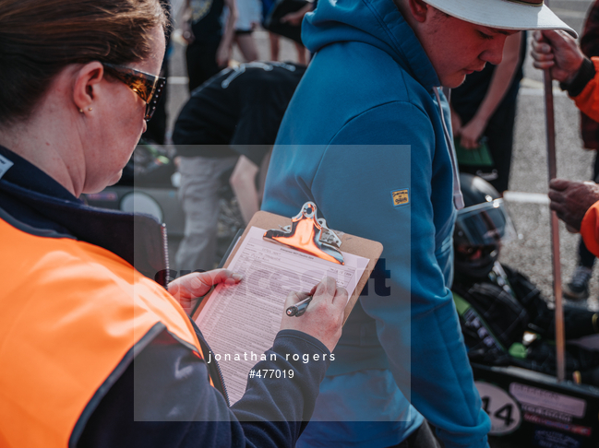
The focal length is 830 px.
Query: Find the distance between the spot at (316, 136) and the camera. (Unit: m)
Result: About 1.255 m.
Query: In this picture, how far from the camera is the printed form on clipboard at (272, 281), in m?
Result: Around 1.180 m.
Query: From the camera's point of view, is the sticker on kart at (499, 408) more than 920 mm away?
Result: yep
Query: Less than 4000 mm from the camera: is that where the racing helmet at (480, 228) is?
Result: yep
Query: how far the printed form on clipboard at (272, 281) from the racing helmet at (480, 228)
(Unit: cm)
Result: The distance is about 118.5 cm.
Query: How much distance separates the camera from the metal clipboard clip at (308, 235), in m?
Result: 1.190 m from the camera.
